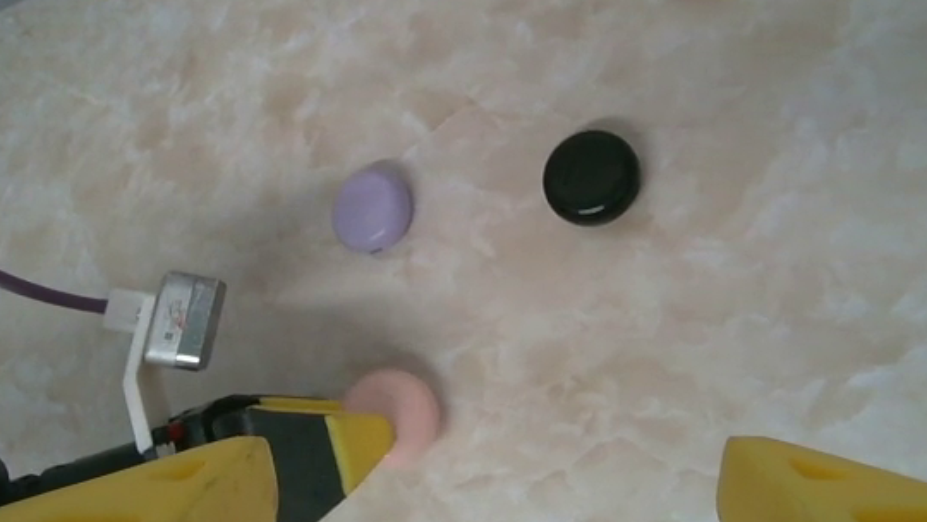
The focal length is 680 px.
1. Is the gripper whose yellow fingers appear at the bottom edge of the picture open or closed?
The gripper is open.
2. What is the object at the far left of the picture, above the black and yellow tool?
It is a small silver, box-shaped device on a white bracket, with a dark purple cable running to it.
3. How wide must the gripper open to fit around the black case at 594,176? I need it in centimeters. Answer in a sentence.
It's about 4.9 centimeters across.
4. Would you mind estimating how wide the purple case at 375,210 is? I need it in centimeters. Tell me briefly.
Roughly 5.0 centimeters.
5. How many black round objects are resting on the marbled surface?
One black round object.
